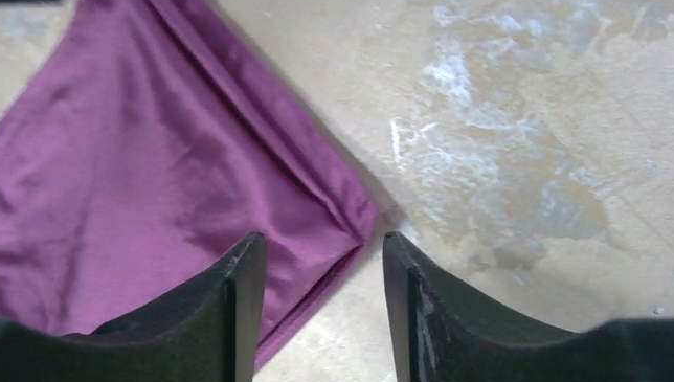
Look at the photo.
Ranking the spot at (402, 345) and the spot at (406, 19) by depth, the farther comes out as the spot at (406, 19).
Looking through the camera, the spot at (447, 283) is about 9.9 cm away.
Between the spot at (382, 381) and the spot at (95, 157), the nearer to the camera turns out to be the spot at (382, 381).
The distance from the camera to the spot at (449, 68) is 20.5 cm.
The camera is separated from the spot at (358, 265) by 21.7 cm.
